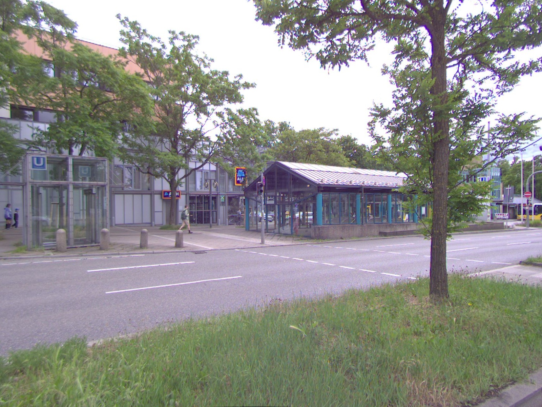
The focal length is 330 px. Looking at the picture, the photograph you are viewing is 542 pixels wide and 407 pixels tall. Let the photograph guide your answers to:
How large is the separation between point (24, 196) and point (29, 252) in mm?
2267

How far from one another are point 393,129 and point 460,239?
1589cm

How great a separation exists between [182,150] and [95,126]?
1066 centimetres

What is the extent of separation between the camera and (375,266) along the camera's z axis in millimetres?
9002

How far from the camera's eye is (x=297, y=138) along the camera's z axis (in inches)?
1372

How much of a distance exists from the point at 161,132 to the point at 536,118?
23.2 metres

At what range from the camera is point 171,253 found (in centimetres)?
1217

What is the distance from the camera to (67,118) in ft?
56.5

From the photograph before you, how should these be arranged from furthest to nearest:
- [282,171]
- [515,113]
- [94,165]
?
1. [282,171]
2. [94,165]
3. [515,113]

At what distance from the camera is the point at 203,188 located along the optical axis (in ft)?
106

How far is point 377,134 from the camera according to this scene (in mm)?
4955

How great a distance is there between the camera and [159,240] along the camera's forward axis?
15219 mm

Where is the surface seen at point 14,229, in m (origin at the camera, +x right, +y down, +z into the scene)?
(-15.04, 1.43, 18.82)

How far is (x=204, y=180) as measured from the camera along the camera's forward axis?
89.3ft

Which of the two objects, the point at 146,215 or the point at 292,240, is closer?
the point at 292,240

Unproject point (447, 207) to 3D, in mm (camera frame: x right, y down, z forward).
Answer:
(2400, 58, 4675)

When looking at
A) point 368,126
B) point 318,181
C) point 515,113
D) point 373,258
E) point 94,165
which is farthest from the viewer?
point 318,181

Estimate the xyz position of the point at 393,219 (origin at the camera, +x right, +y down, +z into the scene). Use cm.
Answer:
(862, 113, 2397)

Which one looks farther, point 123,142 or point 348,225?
point 123,142

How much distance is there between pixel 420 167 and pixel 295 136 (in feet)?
89.2

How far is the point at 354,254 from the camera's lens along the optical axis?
11.5 m

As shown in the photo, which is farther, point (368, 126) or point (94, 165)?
point (94, 165)

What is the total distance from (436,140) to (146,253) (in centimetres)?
1062
